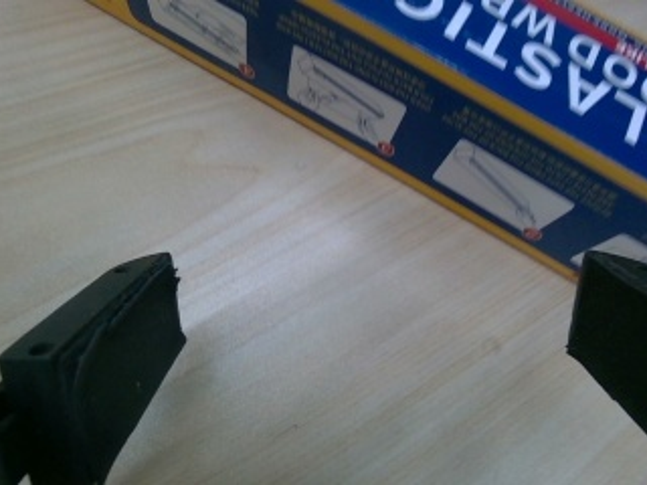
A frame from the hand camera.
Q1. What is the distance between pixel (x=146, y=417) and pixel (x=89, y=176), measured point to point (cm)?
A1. 7.3 cm

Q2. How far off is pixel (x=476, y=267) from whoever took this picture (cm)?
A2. 14.7 cm

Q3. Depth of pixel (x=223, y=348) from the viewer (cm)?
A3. 12.3 cm

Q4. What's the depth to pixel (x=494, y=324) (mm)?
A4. 141 mm

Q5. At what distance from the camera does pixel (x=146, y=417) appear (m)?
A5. 0.114 m

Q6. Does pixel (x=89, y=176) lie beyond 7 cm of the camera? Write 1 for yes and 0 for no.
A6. 1

